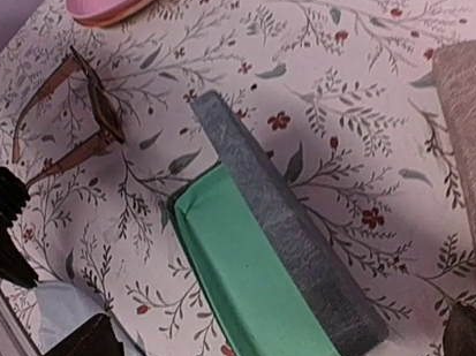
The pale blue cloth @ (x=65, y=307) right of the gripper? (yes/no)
no
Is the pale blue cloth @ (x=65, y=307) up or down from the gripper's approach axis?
down
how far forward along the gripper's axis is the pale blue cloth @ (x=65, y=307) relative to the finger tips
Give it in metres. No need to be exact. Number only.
0.13
